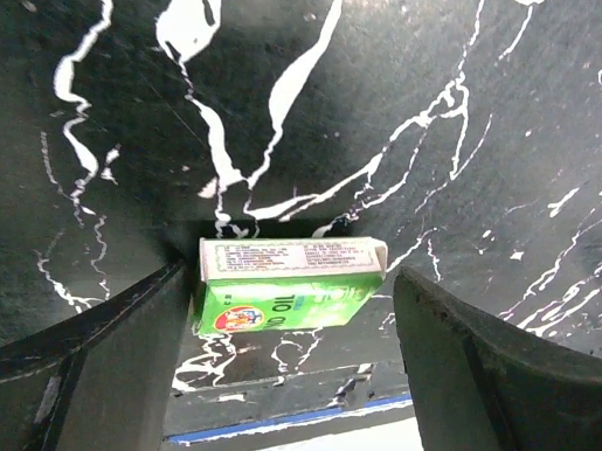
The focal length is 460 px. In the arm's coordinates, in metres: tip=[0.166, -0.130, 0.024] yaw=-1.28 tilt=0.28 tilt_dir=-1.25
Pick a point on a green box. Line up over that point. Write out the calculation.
Green box: pixel (262, 284)
Spot straight below the gripper: (288, 269)
Gap right in the picture ≈ -0.011 m
Gap up in the picture ≈ 0.014 m (as if seen from straight overhead; perspective puts the point's pixel below the landing spot)
Picture right, in the arm's axes = (cos(yaw), sin(yaw)) = (cos(-1.28), sin(-1.28)) = (0.287, -0.958)
Picture up, in the arm's axes = (-sin(yaw), cos(yaw)) = (0.958, 0.287)
Move = gap right * picture right + gap up * picture up = -0.011 * (0.287, -0.958) + 0.014 * (0.958, 0.287) = (0.010, 0.015) m
Target = tip + move = (0.166, -0.130) + (0.010, 0.015) = (0.176, -0.115) m
Distance to move = sqrt(0.010^2 + 0.015^2) = 0.018 m
Lined up to begin with (within 0.02 m)? 0.018 < 0.02, so yes
